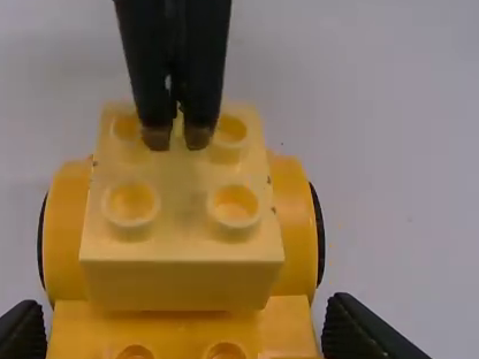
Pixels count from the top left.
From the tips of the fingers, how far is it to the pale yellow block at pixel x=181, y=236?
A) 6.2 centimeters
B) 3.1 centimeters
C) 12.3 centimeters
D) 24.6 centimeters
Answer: B)
